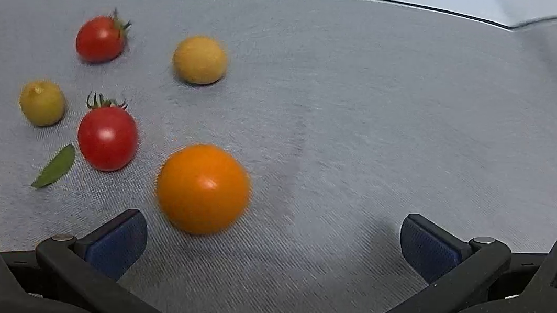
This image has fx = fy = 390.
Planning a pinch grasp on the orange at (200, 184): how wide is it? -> 37 millimetres
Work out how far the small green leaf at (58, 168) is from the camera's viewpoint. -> 182 millimetres
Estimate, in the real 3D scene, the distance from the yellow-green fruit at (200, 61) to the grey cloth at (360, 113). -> 91 millimetres
